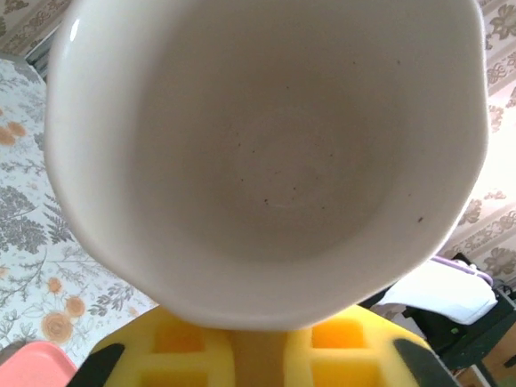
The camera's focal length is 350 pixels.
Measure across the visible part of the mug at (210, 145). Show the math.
Real size ~ 7.6 cm
Edges: (45, 145), (487, 145)
Apparent size = 487 - 45 = 442 px
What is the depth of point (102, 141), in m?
0.076
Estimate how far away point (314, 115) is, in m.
0.121
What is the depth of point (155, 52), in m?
0.088
